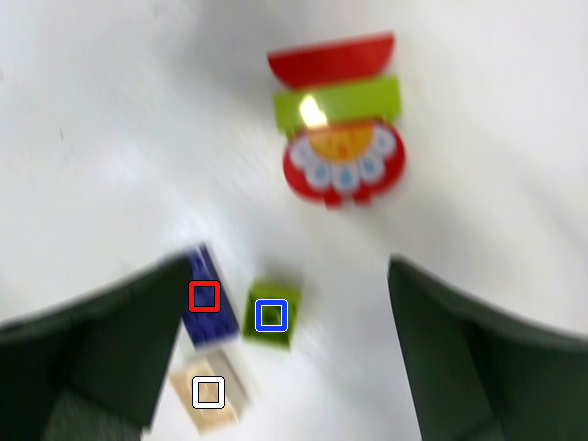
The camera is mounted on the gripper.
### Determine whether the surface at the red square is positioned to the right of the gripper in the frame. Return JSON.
{"estimate": false}

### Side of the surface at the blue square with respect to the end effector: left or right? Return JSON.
{"estimate": "left"}

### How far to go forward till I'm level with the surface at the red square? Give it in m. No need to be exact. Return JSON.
{"estimate_m": 0.03}

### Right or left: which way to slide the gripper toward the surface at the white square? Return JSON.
{"estimate": "left"}

